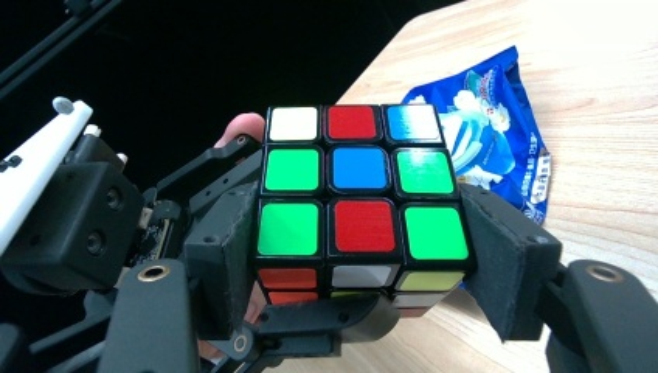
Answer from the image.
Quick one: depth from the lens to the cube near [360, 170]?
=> 0.094 m
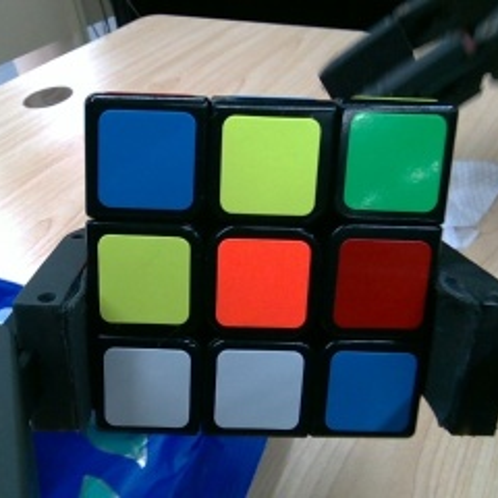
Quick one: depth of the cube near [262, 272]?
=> 0.080 m
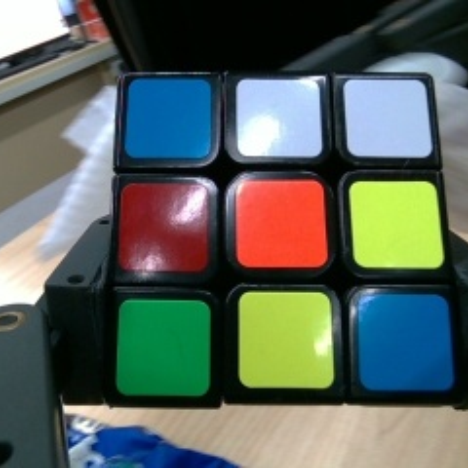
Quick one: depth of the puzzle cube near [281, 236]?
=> 0.075 m
